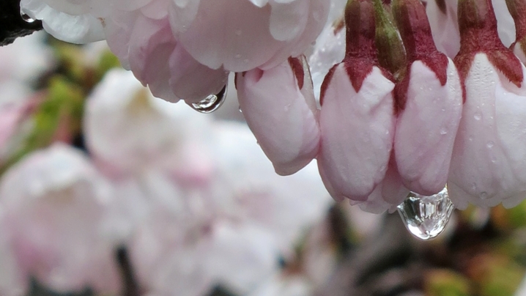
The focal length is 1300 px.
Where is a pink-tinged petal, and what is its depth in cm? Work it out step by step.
Position in the image: (240, 18)
Edge pixels: (171, 5), (318, 32)
Size in pixels = √((318 - 171)² + (32 - 5)²) = 149 px
Actual size ≈ 1.5 cm
Distance = focal length × actual size / size in pixels = 1300 × 1.5 / 149 = 13.1 cm
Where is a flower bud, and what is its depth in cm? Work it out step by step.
Position in the image: (281, 113)
Edge pixels: (269, 70), (298, 171)
Size in pixels = √((298 - 269)² + (171 - 70)²) = 105 px
Actual size ≈ 1.1 cm
Distance = focal length × actual size / size in pixels = 1300 × 1.1 / 105 = 13.6 cm
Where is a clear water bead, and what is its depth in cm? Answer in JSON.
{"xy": [426, 213], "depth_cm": 15.3}
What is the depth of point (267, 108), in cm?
13.4
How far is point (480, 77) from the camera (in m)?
0.14
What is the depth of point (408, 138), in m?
0.13
